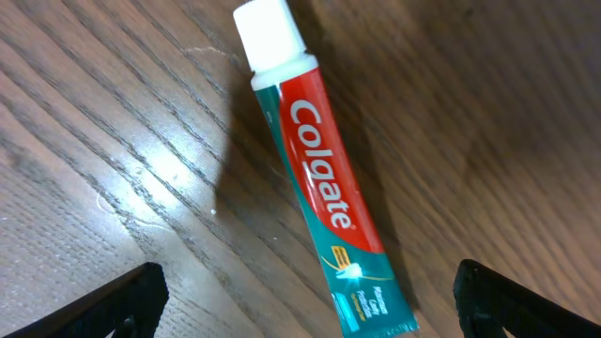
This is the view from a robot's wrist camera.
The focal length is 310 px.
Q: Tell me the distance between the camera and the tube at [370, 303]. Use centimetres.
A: 12.6 cm
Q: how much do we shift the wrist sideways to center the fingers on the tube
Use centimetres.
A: right by 2.9 cm
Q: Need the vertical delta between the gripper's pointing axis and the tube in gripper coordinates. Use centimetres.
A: down by 3.3 cm
